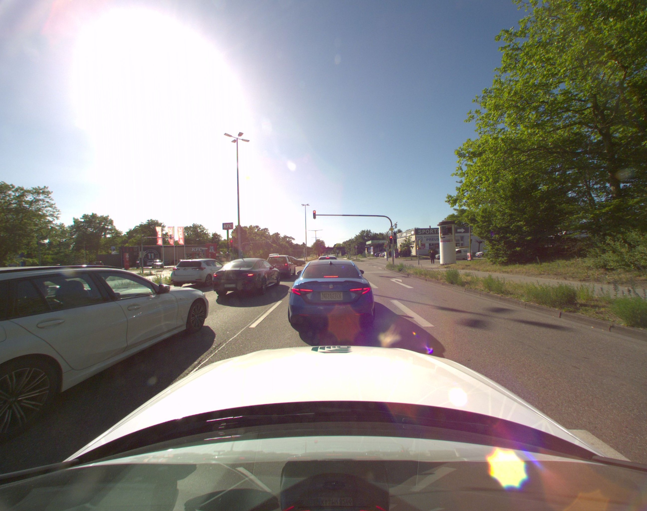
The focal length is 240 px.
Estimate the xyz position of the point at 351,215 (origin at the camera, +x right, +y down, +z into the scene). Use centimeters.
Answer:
(238, -390, 2489)

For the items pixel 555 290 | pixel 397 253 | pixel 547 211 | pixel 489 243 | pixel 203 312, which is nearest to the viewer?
pixel 203 312

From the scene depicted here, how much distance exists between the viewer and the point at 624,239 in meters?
9.33

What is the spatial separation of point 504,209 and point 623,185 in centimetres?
463

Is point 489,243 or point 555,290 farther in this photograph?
point 489,243

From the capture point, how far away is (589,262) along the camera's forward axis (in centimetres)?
1004

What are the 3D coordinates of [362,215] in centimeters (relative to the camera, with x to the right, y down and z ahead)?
(350, -394, 2487)

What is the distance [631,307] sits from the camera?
4522 millimetres

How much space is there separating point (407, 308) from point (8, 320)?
22.8ft

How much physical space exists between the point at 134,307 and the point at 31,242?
29596 mm

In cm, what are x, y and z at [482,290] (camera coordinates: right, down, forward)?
(569, 133, 891)

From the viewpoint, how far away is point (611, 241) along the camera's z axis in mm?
9929

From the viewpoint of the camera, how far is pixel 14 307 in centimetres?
223

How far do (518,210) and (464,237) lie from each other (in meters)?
46.2

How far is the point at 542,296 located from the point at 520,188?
10.3m

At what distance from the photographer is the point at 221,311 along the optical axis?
6808 millimetres

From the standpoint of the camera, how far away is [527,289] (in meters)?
6.79

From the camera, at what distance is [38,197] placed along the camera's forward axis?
72.0 ft

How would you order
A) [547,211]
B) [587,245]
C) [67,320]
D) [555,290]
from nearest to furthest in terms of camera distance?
[67,320] < [555,290] < [587,245] < [547,211]

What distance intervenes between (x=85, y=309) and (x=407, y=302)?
23.8 feet

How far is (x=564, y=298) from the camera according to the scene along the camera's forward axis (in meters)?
6.20

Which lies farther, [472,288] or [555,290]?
[472,288]
